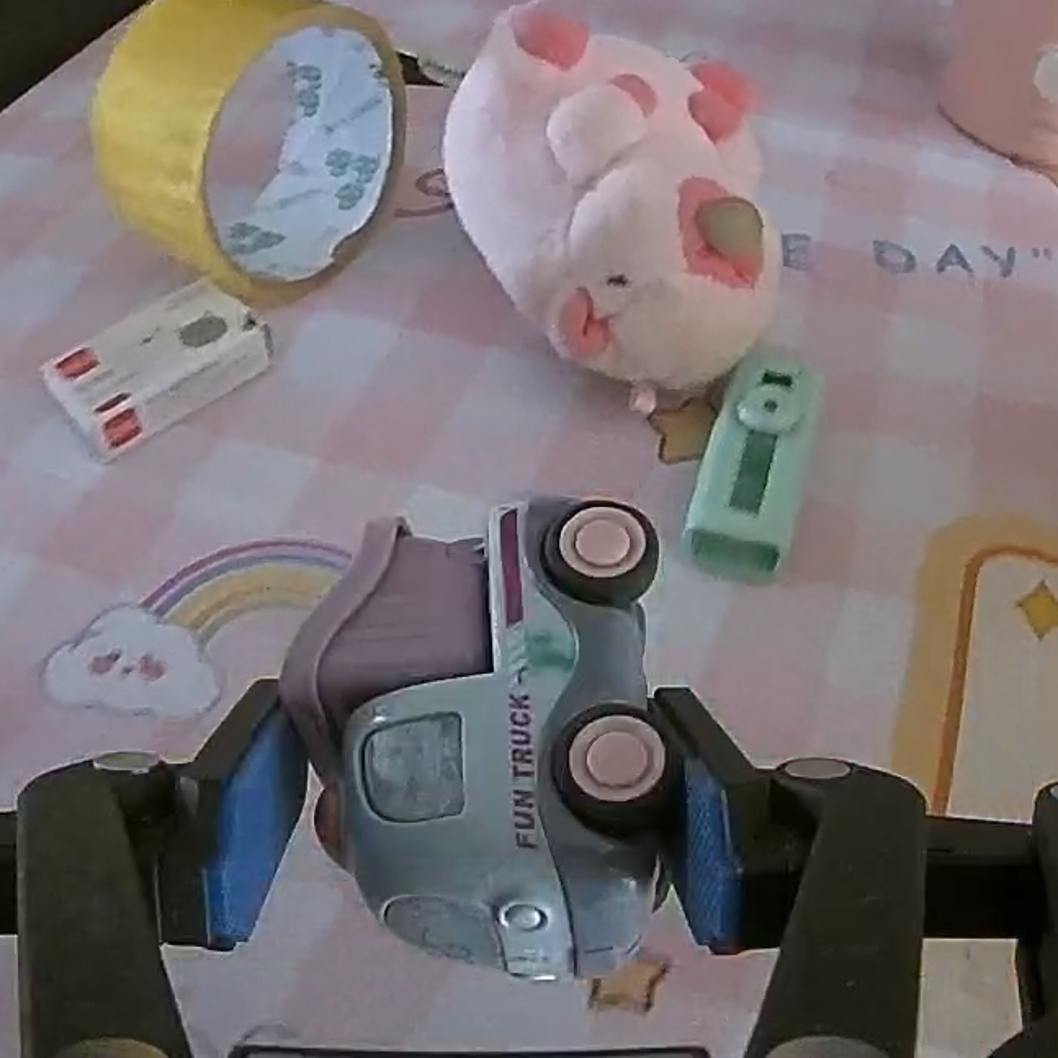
- If a slot were just wide enough for the pink plush pig to pass through, could the grey toy car pass through it too?
- Yes.
- If y grows downward from the top of the photo, does the pink plush pig have a bigger y than the grey toy car?
- No.
- A laser rangefinder at the camera fires one pulse that strikes both the grey toy car and the pink plush pig. Does the reflection off the grey toy car come back earlier?
- Yes.
- Suppose one were moved onto the camera's line of sight to the other, both keeping their distances. Which of the pink plush pig or the grey toy car would do the blocking?
- The grey toy car.
